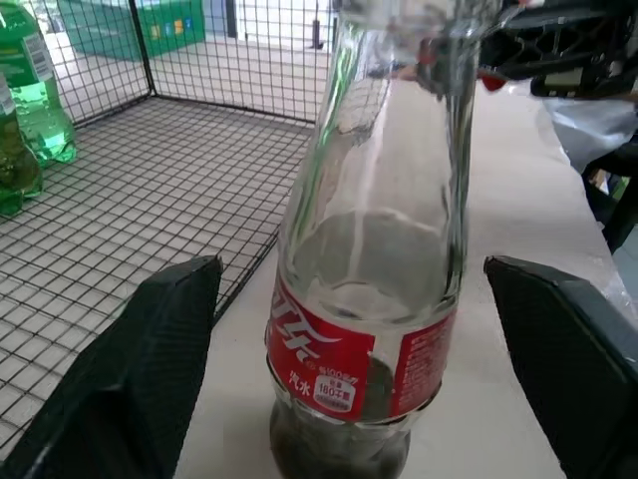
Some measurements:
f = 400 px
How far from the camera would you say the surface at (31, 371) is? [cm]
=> 18.9
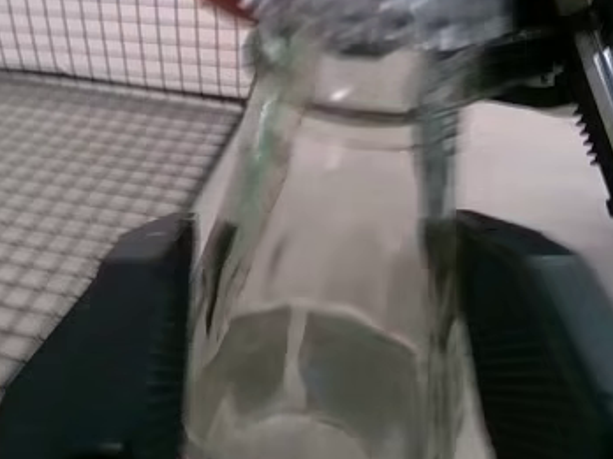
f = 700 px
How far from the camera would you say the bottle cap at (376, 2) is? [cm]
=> 7.5
